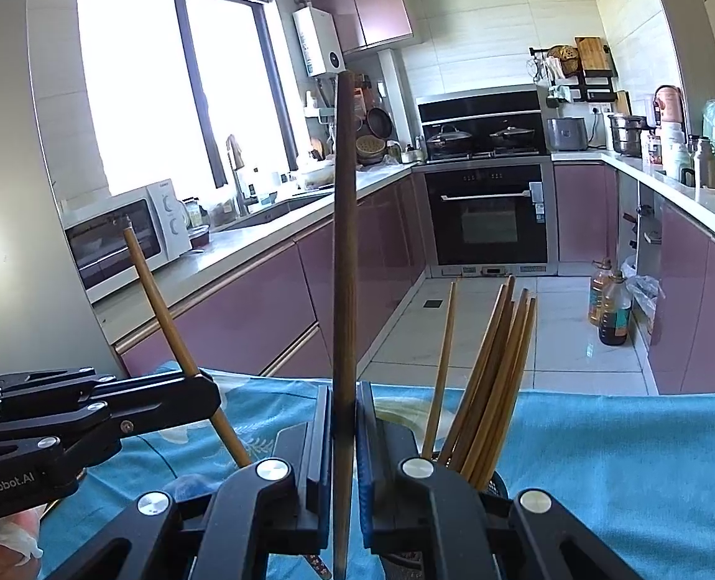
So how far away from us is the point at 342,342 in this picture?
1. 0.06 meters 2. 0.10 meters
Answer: 2. 0.10 meters
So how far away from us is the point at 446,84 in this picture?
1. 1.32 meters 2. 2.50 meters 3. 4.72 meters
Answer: 2. 2.50 meters
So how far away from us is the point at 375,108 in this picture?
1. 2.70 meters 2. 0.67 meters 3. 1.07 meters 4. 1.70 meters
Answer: 1. 2.70 meters
